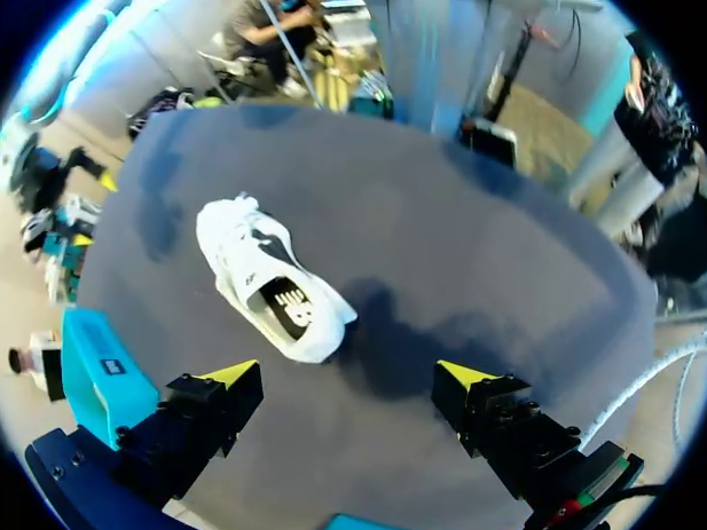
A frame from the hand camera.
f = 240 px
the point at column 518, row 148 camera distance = 112.8cm
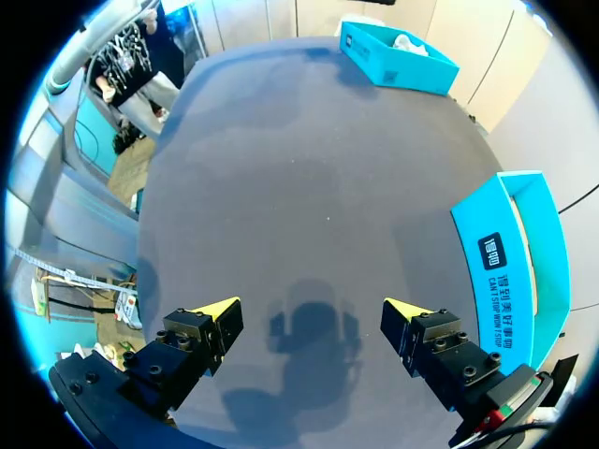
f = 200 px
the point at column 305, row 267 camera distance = 28.8cm
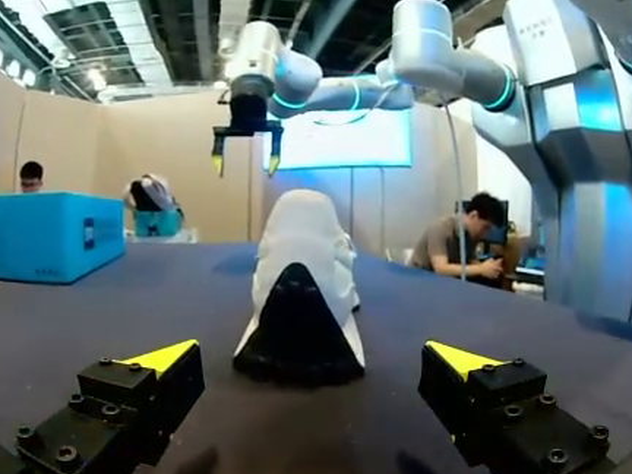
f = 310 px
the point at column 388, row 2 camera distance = 384.6cm
